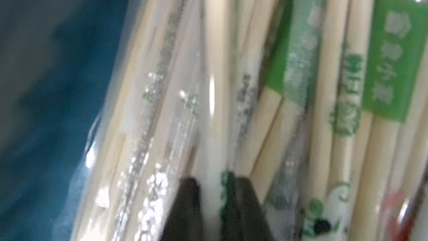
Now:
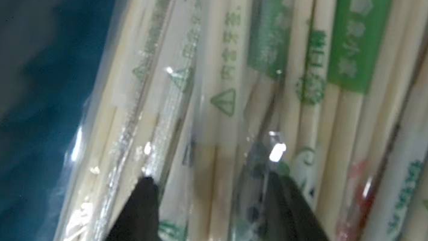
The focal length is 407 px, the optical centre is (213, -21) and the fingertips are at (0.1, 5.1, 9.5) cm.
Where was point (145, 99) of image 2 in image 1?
[156, 126]
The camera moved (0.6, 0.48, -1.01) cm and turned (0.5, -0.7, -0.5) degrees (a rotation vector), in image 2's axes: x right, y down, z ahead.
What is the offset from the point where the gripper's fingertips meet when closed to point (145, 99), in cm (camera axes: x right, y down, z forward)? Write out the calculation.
In image 1: (156, 126)
Lens distortion: small
Corrected for the turn = (156, 126) rotated by (-0.5, 0.7, 0.5) degrees = (160, 129)
Disparity in y = 129 - 99 = 30 px
Pixels from centre = 129 - (-21) = 150 px
Depth = (focal length * move down - pixels from centre * move ahead) / disparity = (407 * 0.48 - 150 * (-1.01)) / 30 = (195.36 - (-151.5)) / 30 = 346.86 / 30 = 11.6 cm
Right of the camera: about -1.9 cm
Down from the camera: about 3.2 cm
From the fingertips = (right, down, depth) - fingertips = (-1.9, 3.2, 11.6) - (0.1, 5.1, 9.5) = (-2.0, -1.9, 2.1) cm
Between the fingers? no
